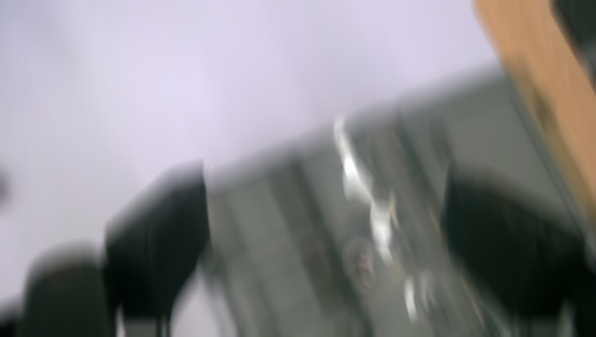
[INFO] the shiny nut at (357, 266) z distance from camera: 0.206 m
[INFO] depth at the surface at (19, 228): 0.185 m
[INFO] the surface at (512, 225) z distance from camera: 0.069 m
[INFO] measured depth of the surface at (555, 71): 0.270 m
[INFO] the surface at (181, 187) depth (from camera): 0.085 m
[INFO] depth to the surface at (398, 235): 0.214 m
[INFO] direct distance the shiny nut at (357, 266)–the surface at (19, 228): 0.214 m
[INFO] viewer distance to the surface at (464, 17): 0.250 m
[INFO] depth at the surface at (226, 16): 0.224 m
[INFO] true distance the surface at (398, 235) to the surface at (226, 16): 0.201 m
